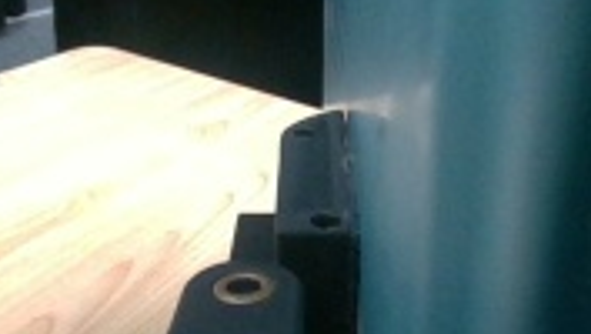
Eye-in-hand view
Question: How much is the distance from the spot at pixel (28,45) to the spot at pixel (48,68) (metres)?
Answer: 1.861

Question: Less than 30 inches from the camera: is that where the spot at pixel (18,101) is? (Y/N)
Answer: Y.

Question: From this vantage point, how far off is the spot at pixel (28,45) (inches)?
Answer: 90.2

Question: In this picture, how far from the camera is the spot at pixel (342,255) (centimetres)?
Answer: 9.3

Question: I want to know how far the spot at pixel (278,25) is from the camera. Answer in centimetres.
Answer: 131.5

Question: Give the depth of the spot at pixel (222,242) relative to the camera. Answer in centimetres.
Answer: 37.7

